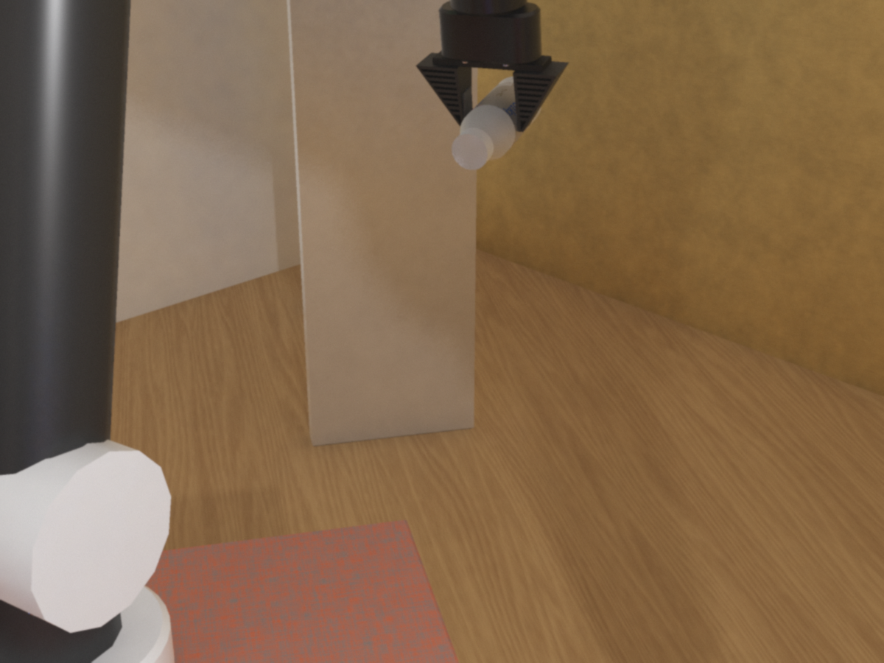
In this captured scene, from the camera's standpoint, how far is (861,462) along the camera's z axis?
239.2 cm

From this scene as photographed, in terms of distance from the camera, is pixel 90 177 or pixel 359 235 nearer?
pixel 90 177

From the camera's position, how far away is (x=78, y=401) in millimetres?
623

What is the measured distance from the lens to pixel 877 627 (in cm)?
193.4

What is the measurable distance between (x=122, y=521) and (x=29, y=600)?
6.1cm

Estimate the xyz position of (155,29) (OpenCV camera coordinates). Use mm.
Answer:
(-654, -689, 2834)

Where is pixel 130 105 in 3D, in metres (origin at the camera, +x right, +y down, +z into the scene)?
(-0.715, -0.519, 2.848)

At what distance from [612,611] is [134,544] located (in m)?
1.423

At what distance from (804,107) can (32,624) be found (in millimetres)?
2247

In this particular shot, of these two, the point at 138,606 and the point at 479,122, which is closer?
the point at 138,606

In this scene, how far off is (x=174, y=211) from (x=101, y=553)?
8.071ft

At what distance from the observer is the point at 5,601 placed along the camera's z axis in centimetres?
62.9

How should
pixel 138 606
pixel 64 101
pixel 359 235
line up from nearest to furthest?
pixel 64 101
pixel 138 606
pixel 359 235

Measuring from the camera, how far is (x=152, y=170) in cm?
294.0

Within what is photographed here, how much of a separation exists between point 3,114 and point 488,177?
279.1cm

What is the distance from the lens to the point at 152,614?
713mm

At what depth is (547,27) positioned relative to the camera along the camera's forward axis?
3028 mm

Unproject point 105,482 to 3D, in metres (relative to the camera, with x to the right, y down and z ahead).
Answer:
(-0.171, 0.076, 0.629)

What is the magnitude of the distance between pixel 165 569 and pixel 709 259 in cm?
223.5

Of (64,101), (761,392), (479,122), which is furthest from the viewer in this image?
(761,392)

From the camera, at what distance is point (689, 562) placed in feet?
6.865

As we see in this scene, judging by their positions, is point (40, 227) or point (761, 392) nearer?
point (40, 227)

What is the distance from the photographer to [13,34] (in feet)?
1.863
